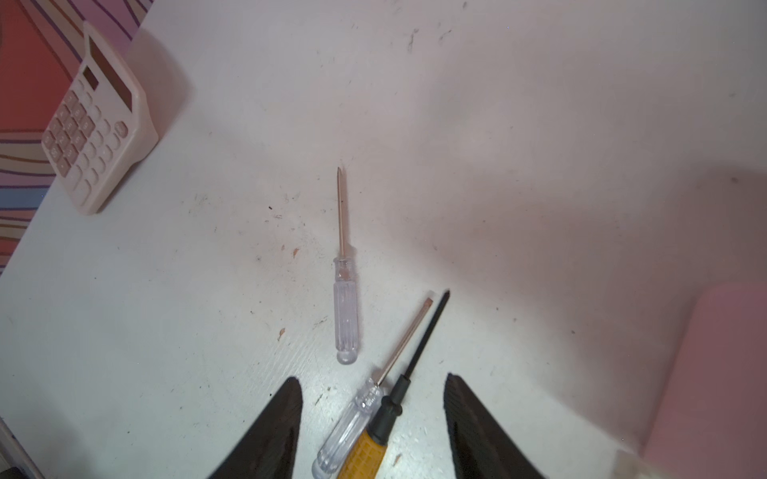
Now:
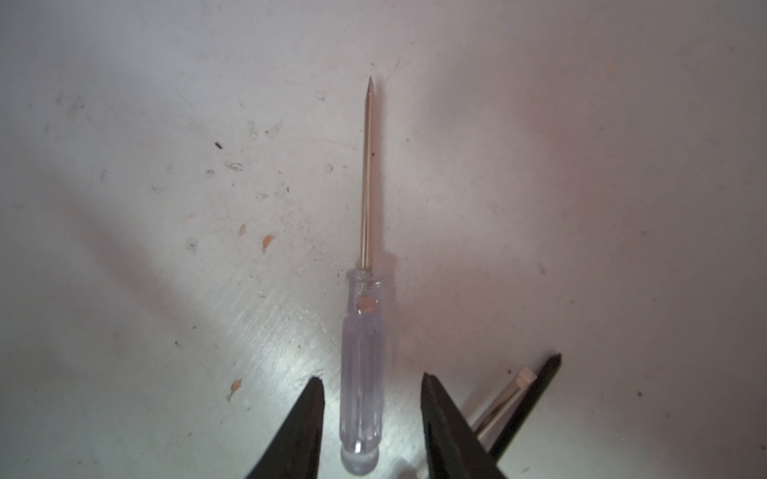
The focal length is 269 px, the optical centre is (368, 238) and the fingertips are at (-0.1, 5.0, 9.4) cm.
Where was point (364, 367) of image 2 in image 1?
[346, 306]
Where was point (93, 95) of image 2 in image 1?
[211, 192]
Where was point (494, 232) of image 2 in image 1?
[407, 231]
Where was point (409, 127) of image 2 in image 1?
[361, 186]
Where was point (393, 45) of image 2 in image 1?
[349, 150]
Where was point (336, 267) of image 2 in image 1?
[330, 260]
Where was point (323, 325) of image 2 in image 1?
[325, 292]
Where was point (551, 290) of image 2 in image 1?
[440, 257]
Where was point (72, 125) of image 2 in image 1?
[202, 208]
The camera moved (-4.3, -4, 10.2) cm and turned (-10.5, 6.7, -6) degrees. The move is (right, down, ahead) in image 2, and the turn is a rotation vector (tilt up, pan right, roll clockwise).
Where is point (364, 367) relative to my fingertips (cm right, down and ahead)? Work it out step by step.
Same point in image 1: (346, 306)
Lens distortion: small
Without the rotation = (346, 306) rotated by (10.5, -6.7, 6) degrees = (311, 252)
Shift in y = 252 − 367 = -115 px
Pixels from centre = 252 − 238 = 14 px
Depth = (focal length × move down − pixels from centre × move ahead) / shift = (269 × (-4) − 14 × 10.2) / (-115) = (-1076 − 142.8) / (-115) = -1218.8 / (-115) = 10.6 cm
Right of the camera ≈ -0.2 cm
Down from the camera ≈ 4.8 cm
From the fingertips = (right, down, depth) − fingertips = (-0.2, 4.8, 10.6) − (-0.1, 5.0, 9.4) = (-0.1, -0.2, 1.2) cm
Would closing now pinch that exact spot? maybe
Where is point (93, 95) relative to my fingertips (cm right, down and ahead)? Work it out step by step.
Same point in image 1: (211, 192)
Lens distortion: small
Without the rotation = (211, 192) rotated by (10.5, -6.7, 6) degrees = (164, 112)
Shift in x = 164 − 93 = 71 px
Pixels from centre = 164 − 368 = -204 px
Depth = (focal length × move right − pixels from centre × move ahead) / shift = (269 × (-4.3) − (-204) × 10.2) / 71 = (-1156.7 − (-2080.8)) / 71 = 924.1 / 71 = 13.0 cm
Right of the camera ≈ -13.4 cm
Down from the camera ≈ -6.5 cm
From the fingertips = (right, down, depth) − fingertips = (-13.4, -6.5, 13.0) − (-0.1, 5.0, 9.4) = (-13.3, -11.5, 3.6) cm
Would closing now pinch that exact spot? no
